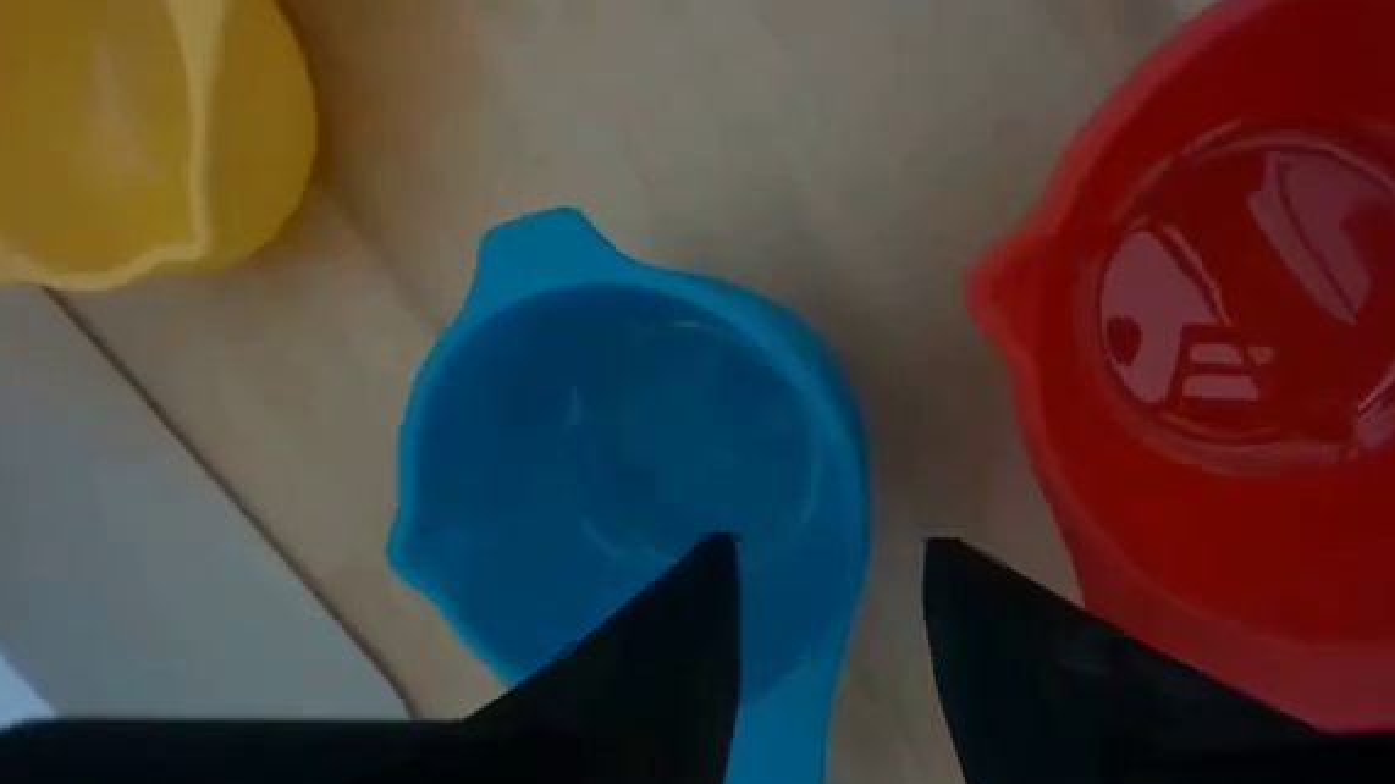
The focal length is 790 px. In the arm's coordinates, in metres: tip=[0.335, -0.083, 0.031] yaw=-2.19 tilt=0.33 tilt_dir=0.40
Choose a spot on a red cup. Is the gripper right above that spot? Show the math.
Red cup: pixel (1261, 362)
Where the gripper would land: (890, 514)
Gap right in the picture ≈ 0.055 m
Gap up in the picture ≈ 0.028 m
Picture right, in the arm's axes = (cos(yaw), sin(yaw)) = (cos(-2.19), sin(-2.19)) = (-0.580, -0.814)
Picture up, in the arm's axes = (-sin(yaw), cos(yaw)) = (0.814, -0.580)
Move = gap right × picture right + gap up × picture up = 0.055 × (-0.580, -0.814) + 0.028 × (0.814, -0.580) = (-0.009, -0.061) m
New position = tip + move = (0.335, -0.083) + (-0.009, -0.061) = (0.326, -0.144) m
Distance to move = √((-0.009)² + (-0.061)²) = 0.062 m
Lined up (within 0.02 m)? 0.062 ≥ 0.02, so no
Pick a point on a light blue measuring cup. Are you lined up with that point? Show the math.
Light blue measuring cup: pixel (611, 460)
Where the gripper would land: (890, 514)
Gap right in the picture ≈ -0.048 m
Gap up in the picture ≈ 0.010 m
Picture right, in the arm's axes = (cos(yaw), sin(yaw)) = (cos(-2.19), sin(-2.19)) = (-0.580, -0.814)
Picture up, in the arm's axes = (-sin(yaw), cos(yaw)) = (0.814, -0.580)
Move = gap right × picture right + gap up × picture up = -0.048 × (-0.580, -0.814) + 0.010 × (0.814, -0.580) = (0.036, 0.033) m
New position = tip + move = (0.335, -0.083) + (0.036, 0.033) = (0.371, -0.050) m
Distance to move = √(0.036² + 0.033²) = 0.049 m
Lined up (within 0.02 m)? 0.049 ≥ 0.02, so no
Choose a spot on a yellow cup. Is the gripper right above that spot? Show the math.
Yellow cup: pixel (138, 118)
Where the gripper would land: (890, 514)
Gap right in the picture ≈ -0.142 m
Gap up in the picture ≈ 0.073 m
Picture right, in the arm's axes = (cos(yaw), sin(yaw)) = (cos(-2.19), sin(-2.19)) = (-0.580, -0.814)
Picture up, in the arm's axes = (-sin(yaw), cos(yaw)) = (0.814, -0.580)
Move = gap right × picture right + gap up × picture up = -0.142 × (-0.580, -0.814) + 0.073 × (0.814, -0.580) = (0.142, 0.073) m
New position = tip + move = (0.335, -0.083) + (0.142, 0.073) = (0.477, -0.010) m
Distance to move = √(0.142² + 0.073²) = 0.160 m
Lined up (within 0.02 m)? 0.160 ≥ 0.02, so no
